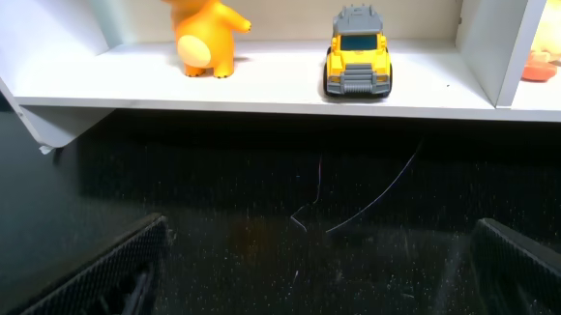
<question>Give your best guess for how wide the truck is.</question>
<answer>5.3 centimetres</answer>
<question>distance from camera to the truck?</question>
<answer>Somewhere near 27.1 centimetres.</answer>
